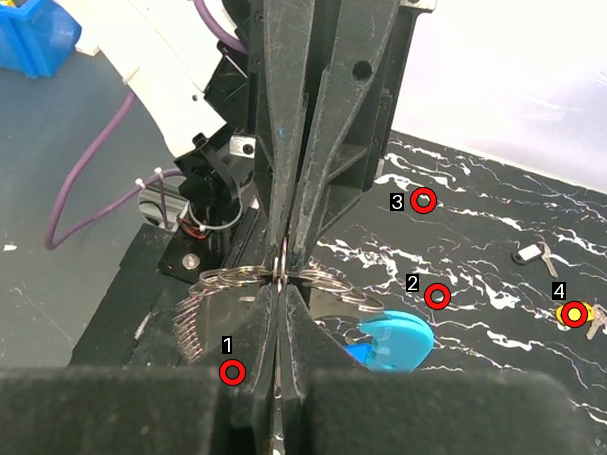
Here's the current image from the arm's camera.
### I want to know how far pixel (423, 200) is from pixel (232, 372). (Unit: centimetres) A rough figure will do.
about 56 centimetres

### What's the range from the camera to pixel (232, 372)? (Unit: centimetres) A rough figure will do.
about 7 centimetres

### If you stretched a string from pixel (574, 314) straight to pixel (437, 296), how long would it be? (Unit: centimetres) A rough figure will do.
about 17 centimetres

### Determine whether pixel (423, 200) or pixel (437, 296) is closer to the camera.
pixel (437, 296)

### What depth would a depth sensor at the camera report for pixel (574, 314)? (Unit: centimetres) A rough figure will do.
about 53 centimetres

